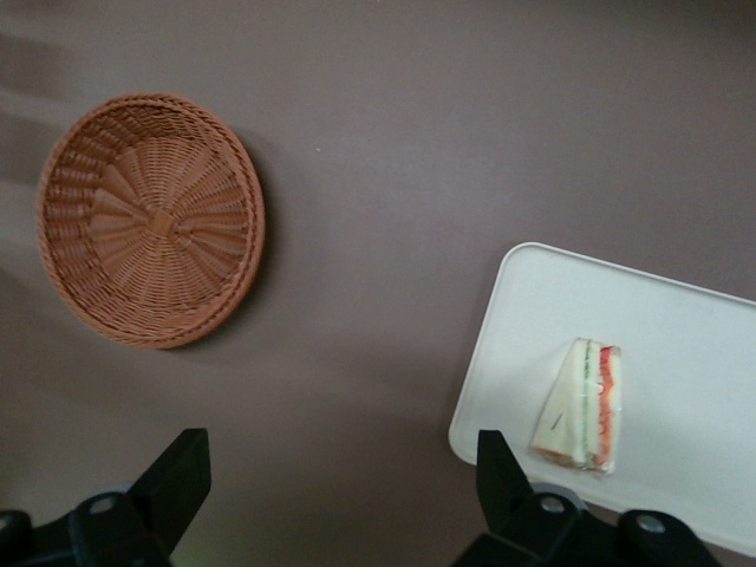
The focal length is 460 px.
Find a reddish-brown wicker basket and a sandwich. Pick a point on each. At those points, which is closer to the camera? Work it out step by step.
Reddish-brown wicker basket: pixel (149, 222), depth ≈ 57.2 cm
Sandwich: pixel (577, 404), depth ≈ 46.1 cm
Depths: 46.1 < 57.2
Closer to the camera: sandwich
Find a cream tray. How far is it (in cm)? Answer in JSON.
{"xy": [697, 354], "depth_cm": 49.8}
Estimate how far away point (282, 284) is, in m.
0.564
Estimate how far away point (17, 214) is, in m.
0.614
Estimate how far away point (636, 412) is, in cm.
51.2
